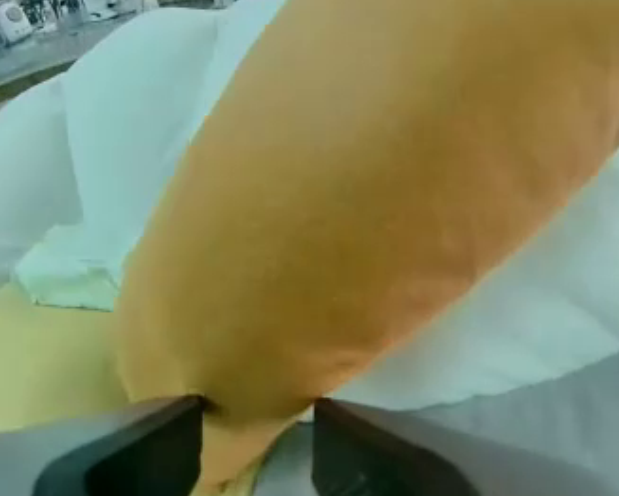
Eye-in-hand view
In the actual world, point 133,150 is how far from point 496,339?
approximately 385 millimetres
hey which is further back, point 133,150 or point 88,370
point 133,150
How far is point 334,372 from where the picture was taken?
approximately 97 millimetres
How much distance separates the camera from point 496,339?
approximately 151 millimetres
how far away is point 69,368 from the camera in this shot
approximately 214 millimetres
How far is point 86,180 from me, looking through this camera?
approximately 301 millimetres
